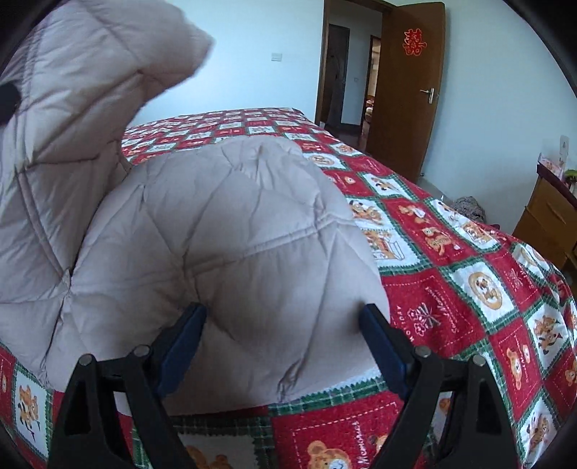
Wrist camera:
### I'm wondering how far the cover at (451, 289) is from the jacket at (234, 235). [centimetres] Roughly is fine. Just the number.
20

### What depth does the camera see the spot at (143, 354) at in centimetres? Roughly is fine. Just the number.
6

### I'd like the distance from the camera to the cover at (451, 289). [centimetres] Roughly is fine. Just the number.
17

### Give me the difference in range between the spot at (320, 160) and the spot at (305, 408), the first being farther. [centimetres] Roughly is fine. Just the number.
30

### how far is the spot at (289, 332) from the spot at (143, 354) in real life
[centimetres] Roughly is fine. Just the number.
7

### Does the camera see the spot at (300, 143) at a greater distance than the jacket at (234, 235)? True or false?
True

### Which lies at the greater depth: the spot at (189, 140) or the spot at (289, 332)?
spot at (189, 140)

